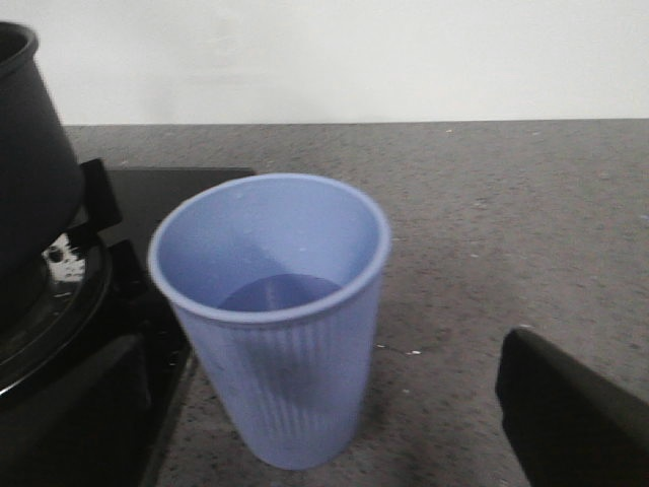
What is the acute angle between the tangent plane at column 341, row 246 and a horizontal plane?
~79 degrees.
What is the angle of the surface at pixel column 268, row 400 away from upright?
~7 degrees.
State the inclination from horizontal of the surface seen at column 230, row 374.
~84 degrees.
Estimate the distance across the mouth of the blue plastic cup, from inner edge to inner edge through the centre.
~76 mm.
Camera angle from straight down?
~52 degrees.
